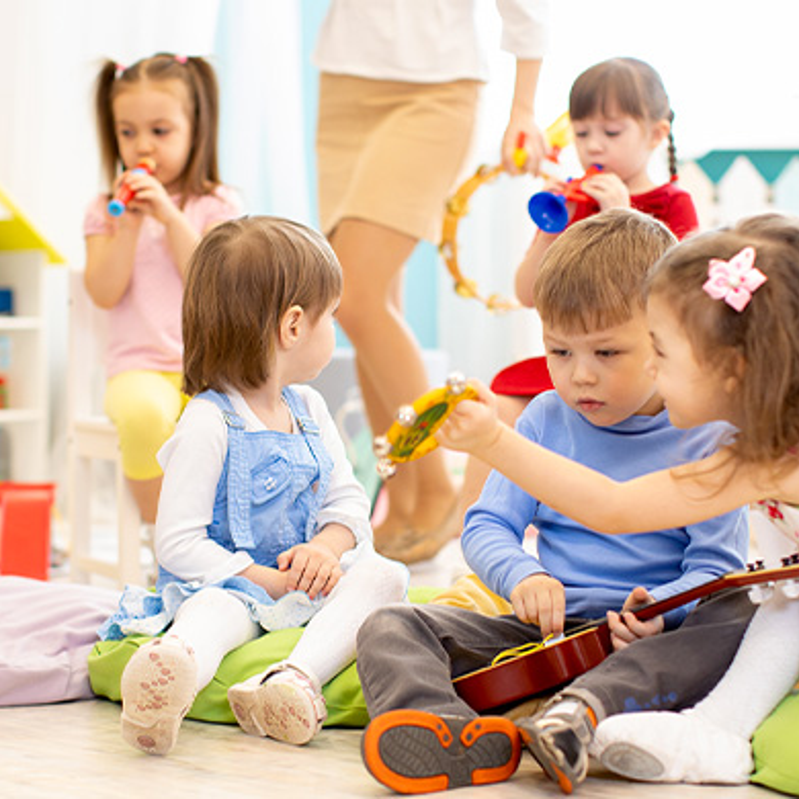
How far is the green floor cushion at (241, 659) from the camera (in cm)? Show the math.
Opposite edges: (87, 657), (437, 597)
Actual size ≈ 37.7 cm
Size in the image = sqrt((437 - 87)^2 + (657 - 597)^2) = 355 px
Focal length ≈ 3380 px
Depth = focal length * actual size / size in the image = 3380 * 37.7 / 355 = 358.9 cm
